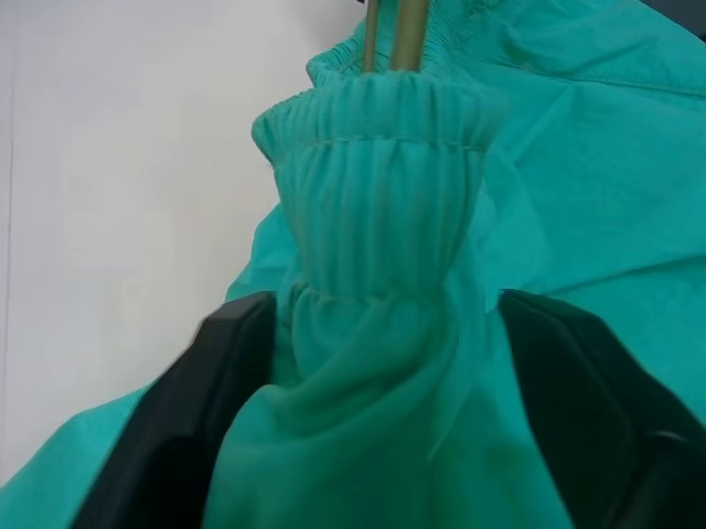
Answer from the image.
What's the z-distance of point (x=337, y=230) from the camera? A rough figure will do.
69 mm
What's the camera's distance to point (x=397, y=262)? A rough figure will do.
70 mm
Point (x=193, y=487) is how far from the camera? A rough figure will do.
62 mm
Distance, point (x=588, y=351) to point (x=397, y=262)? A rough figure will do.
33 mm
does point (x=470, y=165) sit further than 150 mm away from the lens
no
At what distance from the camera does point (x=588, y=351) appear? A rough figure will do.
68 mm
